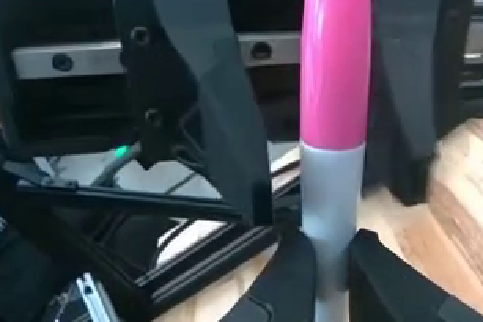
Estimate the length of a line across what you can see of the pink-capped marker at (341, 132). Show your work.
True size ≈ 1.1 cm
Edges: (301, 132), (364, 132)
Size in the image = 364 - 301 = 63 px
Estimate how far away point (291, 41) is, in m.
0.160
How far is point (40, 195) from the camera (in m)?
0.541
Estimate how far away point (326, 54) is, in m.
0.082
